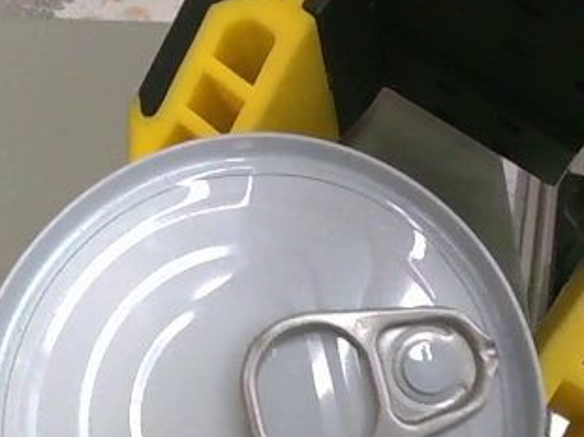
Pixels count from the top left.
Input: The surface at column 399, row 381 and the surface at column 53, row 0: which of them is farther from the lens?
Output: the surface at column 53, row 0
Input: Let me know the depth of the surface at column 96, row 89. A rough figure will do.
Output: 211 mm
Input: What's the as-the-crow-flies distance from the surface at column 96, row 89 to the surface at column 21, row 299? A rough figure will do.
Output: 122 mm
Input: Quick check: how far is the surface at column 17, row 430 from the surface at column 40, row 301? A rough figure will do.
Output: 17 mm
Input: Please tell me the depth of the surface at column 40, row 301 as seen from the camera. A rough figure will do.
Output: 101 mm
